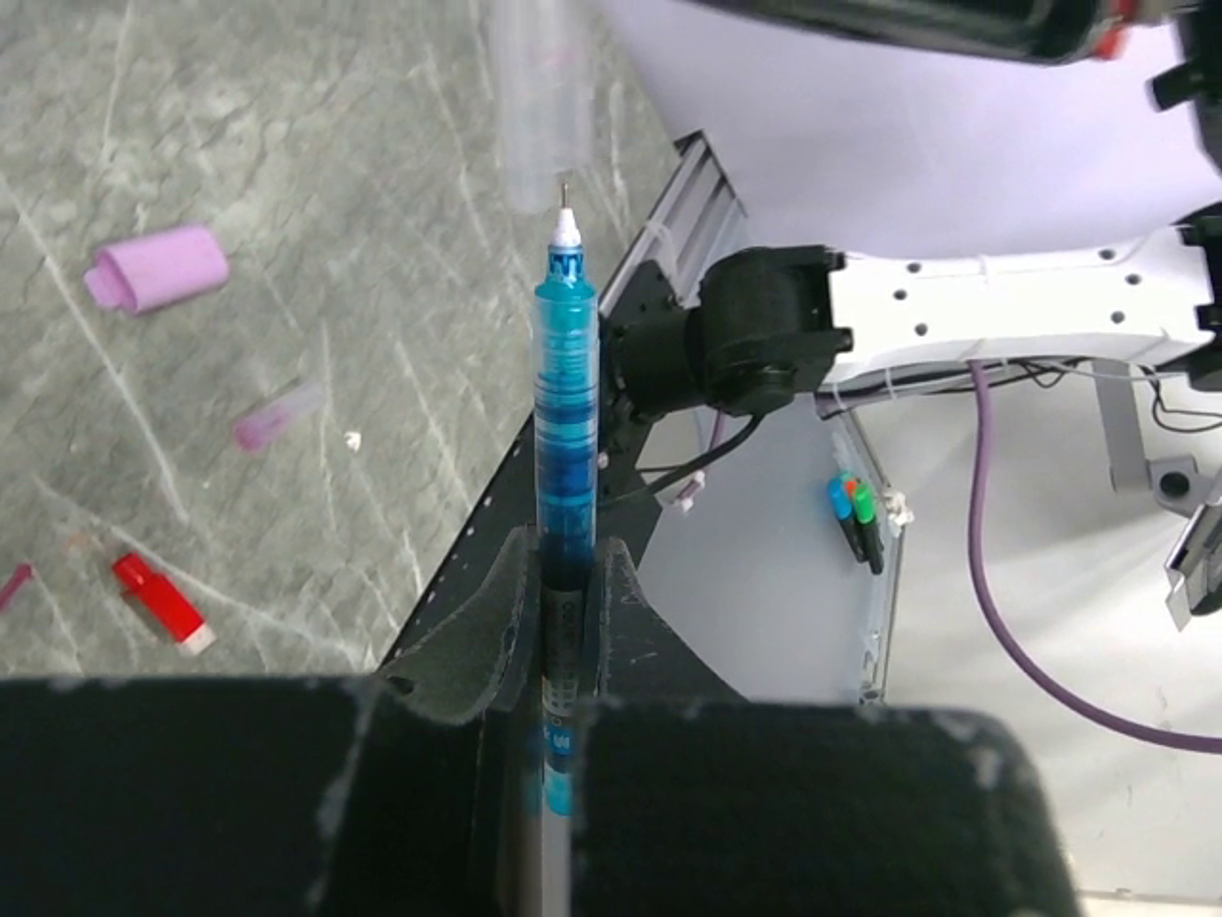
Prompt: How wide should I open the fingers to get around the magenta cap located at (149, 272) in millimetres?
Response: Best guess: 25 millimetres.

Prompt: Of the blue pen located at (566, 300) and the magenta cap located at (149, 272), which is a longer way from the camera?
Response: The magenta cap, it's more distant.

